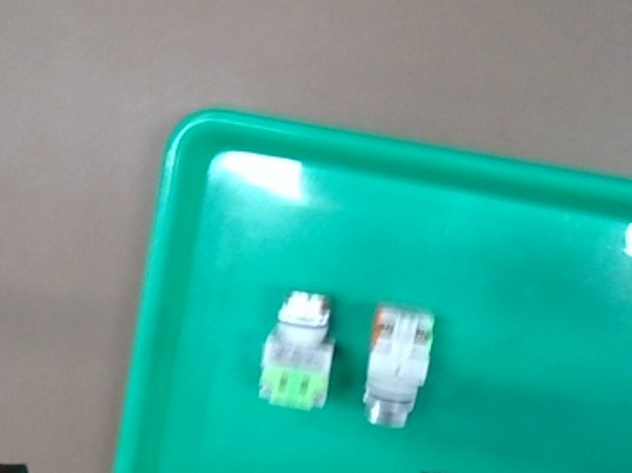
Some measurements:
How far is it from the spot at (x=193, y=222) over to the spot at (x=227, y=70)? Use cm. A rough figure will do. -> Approximately 9 centimeters.
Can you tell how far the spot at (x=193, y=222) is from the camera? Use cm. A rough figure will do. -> Approximately 39 centimeters.
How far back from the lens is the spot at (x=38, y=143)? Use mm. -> Approximately 392 millimeters.
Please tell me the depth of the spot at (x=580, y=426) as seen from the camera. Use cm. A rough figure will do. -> Approximately 38 centimeters.
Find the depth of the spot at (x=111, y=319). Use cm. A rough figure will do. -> Approximately 40 centimeters.
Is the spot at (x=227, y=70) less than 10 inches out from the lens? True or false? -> False.
